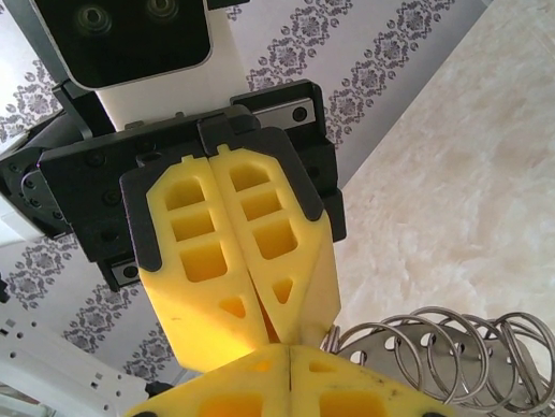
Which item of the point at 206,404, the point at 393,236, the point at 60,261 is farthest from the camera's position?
the point at 60,261

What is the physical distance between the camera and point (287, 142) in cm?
13.1

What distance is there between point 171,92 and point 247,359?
0.329 ft

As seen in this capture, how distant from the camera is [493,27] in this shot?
23.83 inches

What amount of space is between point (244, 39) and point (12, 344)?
52.3 cm

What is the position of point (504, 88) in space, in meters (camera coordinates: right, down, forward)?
(0.275, -0.145, 0.500)

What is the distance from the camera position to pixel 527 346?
0.30m

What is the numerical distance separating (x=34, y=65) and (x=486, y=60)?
0.67 meters

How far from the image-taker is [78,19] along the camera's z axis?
0.380 feet

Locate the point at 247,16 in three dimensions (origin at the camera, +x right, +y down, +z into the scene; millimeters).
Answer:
(-47, -304, 667)

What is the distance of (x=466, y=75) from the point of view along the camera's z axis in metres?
0.59

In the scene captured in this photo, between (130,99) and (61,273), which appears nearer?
(130,99)

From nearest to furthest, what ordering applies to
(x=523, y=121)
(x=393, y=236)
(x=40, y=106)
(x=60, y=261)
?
(x=523, y=121) → (x=393, y=236) → (x=40, y=106) → (x=60, y=261)

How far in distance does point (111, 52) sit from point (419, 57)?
69.8 cm

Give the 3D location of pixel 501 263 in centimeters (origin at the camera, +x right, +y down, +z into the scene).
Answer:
(19.5, 4.8, 36.0)

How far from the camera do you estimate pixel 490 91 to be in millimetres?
521

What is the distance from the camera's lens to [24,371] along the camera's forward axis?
414 millimetres

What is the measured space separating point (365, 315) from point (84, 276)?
54.2 cm

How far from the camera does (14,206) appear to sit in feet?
0.82

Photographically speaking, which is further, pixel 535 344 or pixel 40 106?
pixel 40 106

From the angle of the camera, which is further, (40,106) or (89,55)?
(40,106)

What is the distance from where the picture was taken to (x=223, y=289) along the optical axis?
10.0 cm

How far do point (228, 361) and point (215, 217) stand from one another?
36 mm
